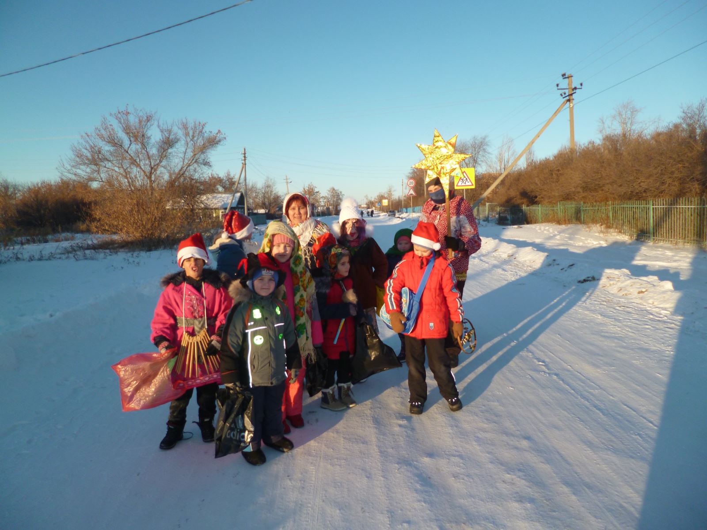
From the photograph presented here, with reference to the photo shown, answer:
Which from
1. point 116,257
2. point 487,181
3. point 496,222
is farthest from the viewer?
point 487,181

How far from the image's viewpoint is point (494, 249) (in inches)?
602

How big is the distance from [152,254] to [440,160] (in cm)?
1229

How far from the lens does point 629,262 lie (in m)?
11.4

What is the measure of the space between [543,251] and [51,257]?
15743 millimetres

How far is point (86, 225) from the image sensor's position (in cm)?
2170

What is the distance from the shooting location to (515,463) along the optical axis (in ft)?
9.49

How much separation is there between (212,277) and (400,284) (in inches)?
65.3

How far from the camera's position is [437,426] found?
3.48 m

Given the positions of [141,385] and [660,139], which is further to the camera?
[660,139]

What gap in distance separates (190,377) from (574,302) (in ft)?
21.6

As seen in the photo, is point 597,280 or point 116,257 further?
point 116,257

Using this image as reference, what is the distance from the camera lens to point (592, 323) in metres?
5.95

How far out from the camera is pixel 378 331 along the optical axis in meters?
6.15

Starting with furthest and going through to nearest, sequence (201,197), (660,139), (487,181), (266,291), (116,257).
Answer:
(487,181), (201,197), (660,139), (116,257), (266,291)

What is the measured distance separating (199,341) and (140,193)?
16.1 meters

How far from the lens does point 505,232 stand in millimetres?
22578

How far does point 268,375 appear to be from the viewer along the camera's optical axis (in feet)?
10.2

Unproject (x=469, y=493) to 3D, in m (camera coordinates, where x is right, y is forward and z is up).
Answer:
(0.75, 2.63, -1.49)

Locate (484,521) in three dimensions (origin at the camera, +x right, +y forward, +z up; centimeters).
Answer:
(77, 240, -152)

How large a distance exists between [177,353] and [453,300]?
2.39m

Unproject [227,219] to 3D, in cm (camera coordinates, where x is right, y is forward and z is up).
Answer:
(-154, 497, 56)
